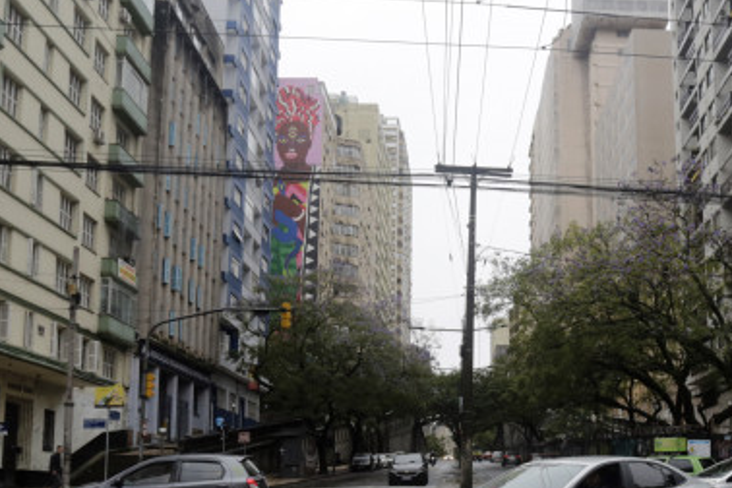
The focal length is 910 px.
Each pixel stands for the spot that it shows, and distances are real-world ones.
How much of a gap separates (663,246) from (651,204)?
224cm

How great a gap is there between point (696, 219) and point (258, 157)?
51.4m

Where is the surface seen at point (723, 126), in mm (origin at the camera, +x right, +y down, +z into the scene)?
(21741, -7238, 53597)

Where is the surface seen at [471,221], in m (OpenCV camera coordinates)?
(2.75, -0.56, 23.49)

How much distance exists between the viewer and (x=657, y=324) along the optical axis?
3426cm

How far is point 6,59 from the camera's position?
36.5 metres

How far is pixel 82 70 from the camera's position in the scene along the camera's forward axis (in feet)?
143

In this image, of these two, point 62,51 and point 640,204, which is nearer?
point 640,204

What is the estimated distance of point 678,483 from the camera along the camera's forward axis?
10763mm

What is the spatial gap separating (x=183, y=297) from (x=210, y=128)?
513 inches

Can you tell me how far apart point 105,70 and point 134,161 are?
4387 mm

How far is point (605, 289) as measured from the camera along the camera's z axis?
111 feet

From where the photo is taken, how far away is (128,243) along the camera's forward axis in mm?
48687

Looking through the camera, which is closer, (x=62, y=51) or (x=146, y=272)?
(x=62, y=51)

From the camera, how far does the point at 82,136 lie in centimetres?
4329

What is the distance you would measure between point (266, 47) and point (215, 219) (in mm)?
21566

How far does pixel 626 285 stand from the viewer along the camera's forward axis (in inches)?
1324

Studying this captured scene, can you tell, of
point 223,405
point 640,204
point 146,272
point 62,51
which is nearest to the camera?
point 640,204

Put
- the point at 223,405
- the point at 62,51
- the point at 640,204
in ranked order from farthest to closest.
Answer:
the point at 223,405
the point at 62,51
the point at 640,204

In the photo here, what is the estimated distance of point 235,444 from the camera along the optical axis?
175 feet

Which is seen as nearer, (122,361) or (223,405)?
(122,361)

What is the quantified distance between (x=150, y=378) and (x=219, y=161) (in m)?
29.9

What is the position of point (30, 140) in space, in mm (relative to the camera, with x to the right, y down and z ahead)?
(-12550, -3784, 38086)
